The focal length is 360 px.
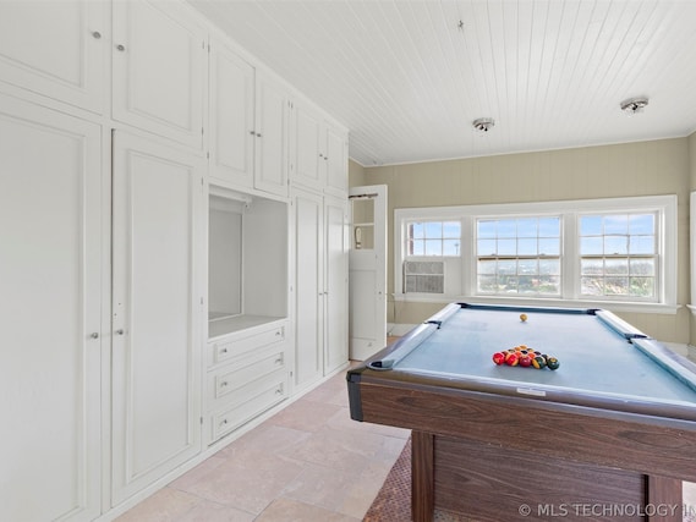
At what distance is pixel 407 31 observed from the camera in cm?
229

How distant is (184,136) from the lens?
83.3 inches

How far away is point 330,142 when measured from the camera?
374 centimetres

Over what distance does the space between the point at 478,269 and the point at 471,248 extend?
1.02 ft

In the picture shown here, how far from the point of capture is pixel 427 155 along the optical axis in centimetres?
507

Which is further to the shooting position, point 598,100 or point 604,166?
point 604,166

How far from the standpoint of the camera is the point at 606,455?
1.07m

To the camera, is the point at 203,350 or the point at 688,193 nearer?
the point at 203,350

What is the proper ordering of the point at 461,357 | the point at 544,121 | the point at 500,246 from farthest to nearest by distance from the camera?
the point at 500,246
the point at 544,121
the point at 461,357

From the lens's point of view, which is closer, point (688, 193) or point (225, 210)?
point (225, 210)

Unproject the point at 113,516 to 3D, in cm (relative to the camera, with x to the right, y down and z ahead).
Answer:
(-108, 118, 173)

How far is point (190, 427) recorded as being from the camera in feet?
7.05

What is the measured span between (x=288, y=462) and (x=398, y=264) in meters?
3.64

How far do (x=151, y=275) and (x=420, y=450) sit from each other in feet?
5.15

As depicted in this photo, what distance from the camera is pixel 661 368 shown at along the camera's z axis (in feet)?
4.90

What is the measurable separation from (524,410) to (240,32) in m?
2.61

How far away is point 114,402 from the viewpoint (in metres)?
1.75

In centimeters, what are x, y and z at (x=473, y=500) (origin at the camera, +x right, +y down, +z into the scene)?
(54, 102, 152)

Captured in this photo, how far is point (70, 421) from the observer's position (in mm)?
1586

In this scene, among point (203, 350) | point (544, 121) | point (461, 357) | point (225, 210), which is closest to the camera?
point (461, 357)

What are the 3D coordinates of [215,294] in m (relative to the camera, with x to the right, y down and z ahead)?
(-1.12, 0.28, 3.14)

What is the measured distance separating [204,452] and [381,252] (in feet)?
8.16

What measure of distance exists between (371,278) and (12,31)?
3.26 meters
